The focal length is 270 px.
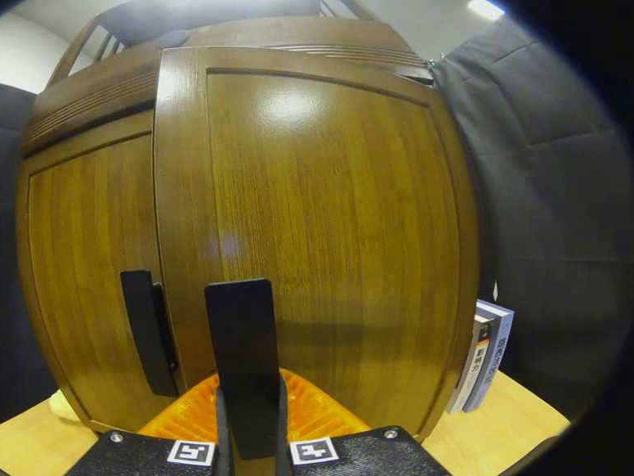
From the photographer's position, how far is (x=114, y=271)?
19.1 centimetres

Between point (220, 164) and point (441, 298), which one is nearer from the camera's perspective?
point (220, 164)

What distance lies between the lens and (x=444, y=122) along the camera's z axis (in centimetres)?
24.2

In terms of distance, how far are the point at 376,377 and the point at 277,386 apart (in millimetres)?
144

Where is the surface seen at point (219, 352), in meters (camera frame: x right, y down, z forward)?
(-0.044, 0.061, 0.107)

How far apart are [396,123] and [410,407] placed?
34.4 centimetres

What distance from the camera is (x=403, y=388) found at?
0.230 m

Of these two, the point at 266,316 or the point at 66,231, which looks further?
the point at 66,231

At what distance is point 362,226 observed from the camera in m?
0.205

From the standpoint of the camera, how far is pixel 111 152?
191 mm

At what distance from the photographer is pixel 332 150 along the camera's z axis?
195 millimetres

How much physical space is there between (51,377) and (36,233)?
232 millimetres

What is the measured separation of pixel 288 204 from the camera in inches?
7.08

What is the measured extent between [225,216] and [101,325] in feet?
0.645

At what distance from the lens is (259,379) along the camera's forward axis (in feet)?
0.365

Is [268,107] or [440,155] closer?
[268,107]

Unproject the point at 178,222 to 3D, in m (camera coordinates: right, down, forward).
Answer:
(-0.080, -0.012, 0.138)

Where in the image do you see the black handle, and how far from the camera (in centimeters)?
(241,354), 11.1 centimeters
